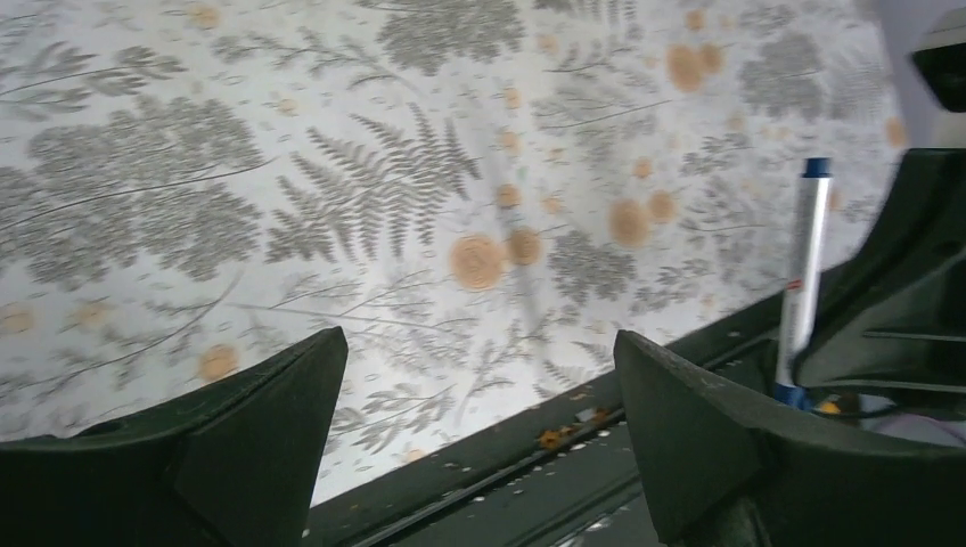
Say the depth of the marker. Use cm. No need to be exact. Tell me briefly. Answer: It's 21 centimetres away.
Tell me the sideways offset of the marker relative to the end effector. Use cm. No need to be exact. Tell me briefly. Answer: I'd say 14 centimetres to the right.
